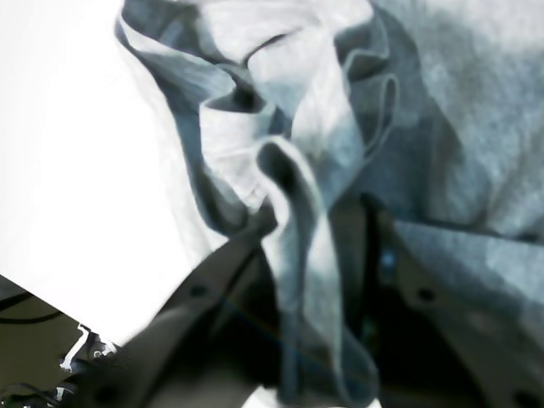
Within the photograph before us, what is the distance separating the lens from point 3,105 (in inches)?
12.98

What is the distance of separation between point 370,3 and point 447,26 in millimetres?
24

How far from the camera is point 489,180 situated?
13.2 cm

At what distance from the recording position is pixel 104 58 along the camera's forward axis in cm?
25.8

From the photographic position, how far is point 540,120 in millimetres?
126

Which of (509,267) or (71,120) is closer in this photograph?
(509,267)

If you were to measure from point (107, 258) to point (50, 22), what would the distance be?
0.137 m

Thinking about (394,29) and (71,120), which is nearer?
(394,29)

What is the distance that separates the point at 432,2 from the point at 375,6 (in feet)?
0.056

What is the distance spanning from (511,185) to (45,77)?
27.1 cm

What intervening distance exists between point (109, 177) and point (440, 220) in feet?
0.652

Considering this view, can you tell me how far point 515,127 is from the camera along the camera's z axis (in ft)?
0.424

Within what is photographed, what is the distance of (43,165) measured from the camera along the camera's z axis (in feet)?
1.036

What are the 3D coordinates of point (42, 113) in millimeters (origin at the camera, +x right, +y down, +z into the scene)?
(-138, -54, 304)

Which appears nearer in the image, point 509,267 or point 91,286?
point 509,267

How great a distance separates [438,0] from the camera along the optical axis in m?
0.137

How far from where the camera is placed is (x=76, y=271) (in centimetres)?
31.7

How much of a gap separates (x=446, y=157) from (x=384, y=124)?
2.2cm

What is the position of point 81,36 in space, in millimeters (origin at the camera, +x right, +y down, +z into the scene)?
(-101, -89, 267)

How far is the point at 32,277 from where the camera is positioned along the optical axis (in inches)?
14.04

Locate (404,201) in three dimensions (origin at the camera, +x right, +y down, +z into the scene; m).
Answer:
(0.044, -0.001, 0.147)
